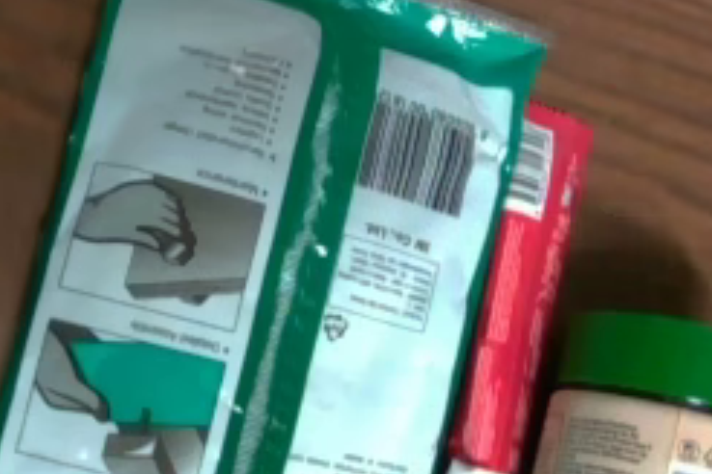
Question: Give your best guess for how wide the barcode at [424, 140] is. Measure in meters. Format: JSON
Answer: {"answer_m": 0.034}

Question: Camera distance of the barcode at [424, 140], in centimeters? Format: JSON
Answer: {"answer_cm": 29.0}

